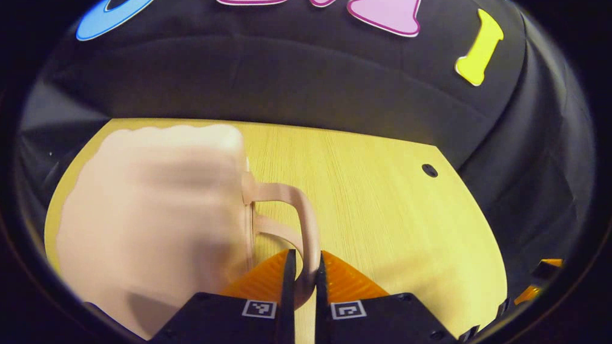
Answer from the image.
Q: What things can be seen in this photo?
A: A pale pink item with looped handles, a light wooden table, a gripper with orange parts, black fabric and some colourful letter-like shapes are in view.
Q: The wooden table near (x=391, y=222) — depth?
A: about 36.6 cm
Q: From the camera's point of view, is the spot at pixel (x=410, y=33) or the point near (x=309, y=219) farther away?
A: the spot at pixel (x=410, y=33)
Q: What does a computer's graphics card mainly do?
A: It produces the images that are shown on the screen.
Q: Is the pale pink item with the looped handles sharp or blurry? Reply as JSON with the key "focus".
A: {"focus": "blurry"}
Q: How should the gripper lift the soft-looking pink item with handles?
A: Gently, by its handles
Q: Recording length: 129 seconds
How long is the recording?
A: The recording is 129 seconds long.
